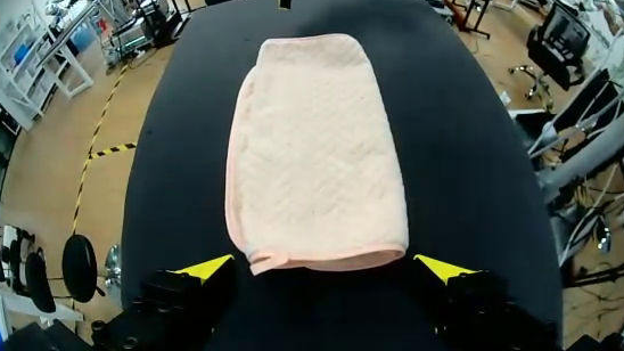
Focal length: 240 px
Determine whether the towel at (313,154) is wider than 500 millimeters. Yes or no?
no
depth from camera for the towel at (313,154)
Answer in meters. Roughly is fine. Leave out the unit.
0.28
